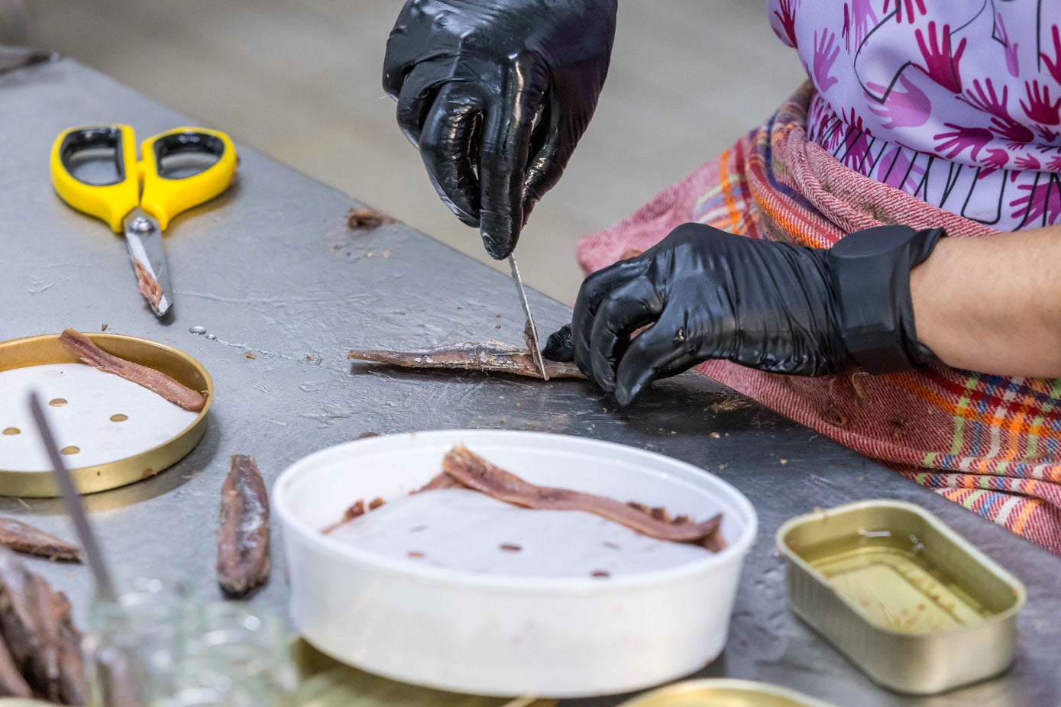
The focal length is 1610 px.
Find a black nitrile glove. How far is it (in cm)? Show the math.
Position in the image: (748, 306)
Edge pixels: (548, 341), (907, 291)
Apparent size = √((907 - 548)² + (341 - 291)²) = 362 px
Real size ≈ 17.4 cm
Distance = focal length × real size / apparent size = 1610 × 17.4 / 362 = 77.4 cm
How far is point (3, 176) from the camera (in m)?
1.017
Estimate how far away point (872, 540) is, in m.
0.662
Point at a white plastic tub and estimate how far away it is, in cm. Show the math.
Position in the image: (506, 608)
Edge pixels: (286, 553), (735, 592)
Apparent size = √((735 - 286)² + (592 - 553)²) = 451 px
Real size ≈ 16.4 cm
Distance = focal length × real size / apparent size = 1610 × 16.4 / 451 = 58.5 cm
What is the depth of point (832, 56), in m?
0.850
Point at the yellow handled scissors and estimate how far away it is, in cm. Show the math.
Position in the image: (155, 190)
Edge pixels: (55, 139), (180, 211)
Apparent size = √((180 - 55)² + (211 - 139)²) = 144 px
Real size ≈ 8.7 cm
Distance = focal length × real size / apparent size = 1610 × 8.7 / 144 = 97.3 cm
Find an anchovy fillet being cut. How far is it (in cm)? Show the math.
Position in the image: (471, 360)
Edge pixels: (350, 352), (577, 367)
Apparent size = √((577 - 350)² + (367 - 352)²) = 227 px
Real size ≈ 11.6 cm
Distance = focal length × real size / apparent size = 1610 × 11.6 / 227 = 82.3 cm
